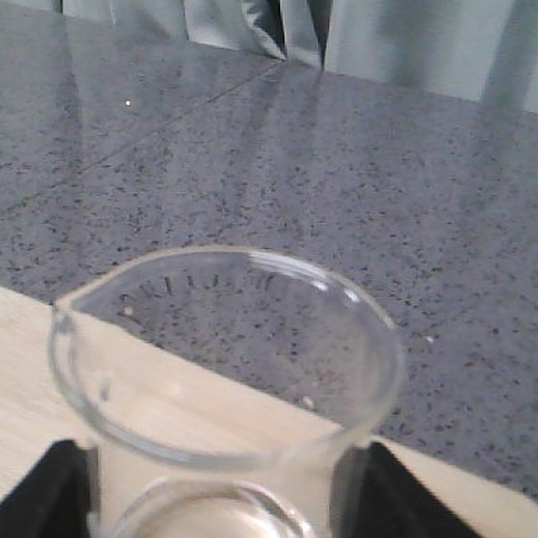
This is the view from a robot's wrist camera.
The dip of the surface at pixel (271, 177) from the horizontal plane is 0°.
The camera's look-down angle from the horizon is 32°.
